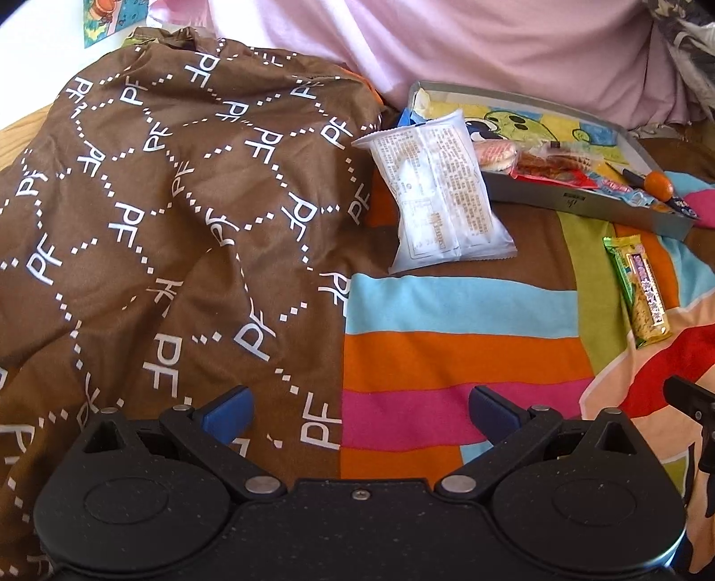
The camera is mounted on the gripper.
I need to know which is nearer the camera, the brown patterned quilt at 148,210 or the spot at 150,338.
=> The spot at 150,338.
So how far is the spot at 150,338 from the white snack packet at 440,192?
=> Roughly 8.9 inches.
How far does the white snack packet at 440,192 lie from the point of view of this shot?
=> Roughly 9.5 inches.
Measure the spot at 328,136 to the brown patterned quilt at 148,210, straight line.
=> Roughly 6.4 inches.
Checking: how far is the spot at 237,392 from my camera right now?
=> Roughly 4.8 inches.
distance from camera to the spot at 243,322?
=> Roughly 7.1 inches.
